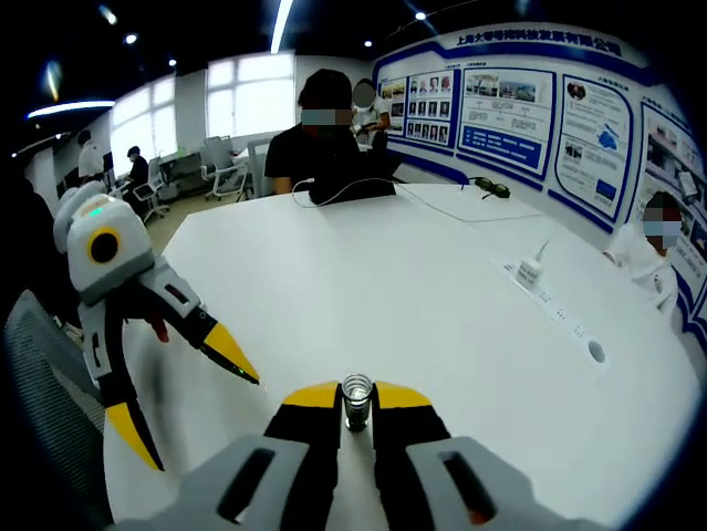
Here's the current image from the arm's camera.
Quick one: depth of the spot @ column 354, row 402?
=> 10.7 centimetres.
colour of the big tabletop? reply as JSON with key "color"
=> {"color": "white"}
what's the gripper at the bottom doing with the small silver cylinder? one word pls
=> Gripping
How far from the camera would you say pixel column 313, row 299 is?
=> 26.5 centimetres.
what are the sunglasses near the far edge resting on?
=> the white table
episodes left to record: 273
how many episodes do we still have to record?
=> There are 273 episodes left to record.
